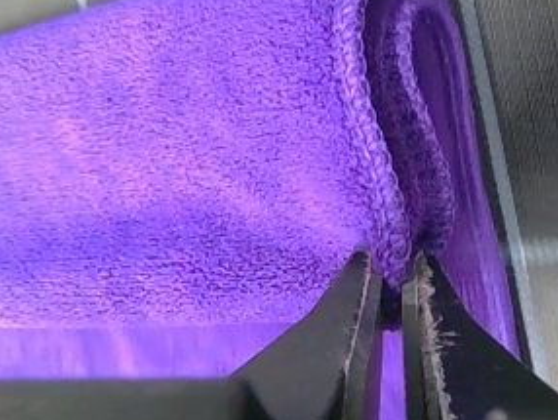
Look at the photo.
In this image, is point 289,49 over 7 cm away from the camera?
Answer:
Yes.
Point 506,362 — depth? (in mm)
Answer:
88 mm.
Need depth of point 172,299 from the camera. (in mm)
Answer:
182 mm.
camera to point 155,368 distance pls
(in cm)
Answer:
21.9 cm.
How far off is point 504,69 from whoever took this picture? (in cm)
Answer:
14.1 cm.
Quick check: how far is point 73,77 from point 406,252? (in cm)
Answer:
9.7 cm.
